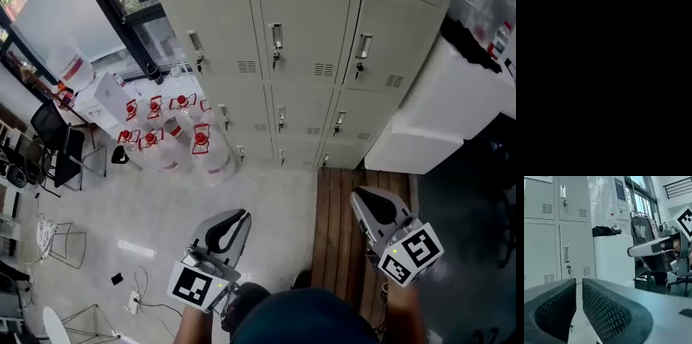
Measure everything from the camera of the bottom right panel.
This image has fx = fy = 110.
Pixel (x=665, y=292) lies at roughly eighty-four inches from the camera.
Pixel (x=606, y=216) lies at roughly forty-six inches from the camera.
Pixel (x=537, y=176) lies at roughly nineteen inches from the camera.
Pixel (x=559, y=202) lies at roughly twenty-five inches from the camera.
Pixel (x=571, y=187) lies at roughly twenty-seven inches from the camera.
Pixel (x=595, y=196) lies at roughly thirty-nine inches from the camera.
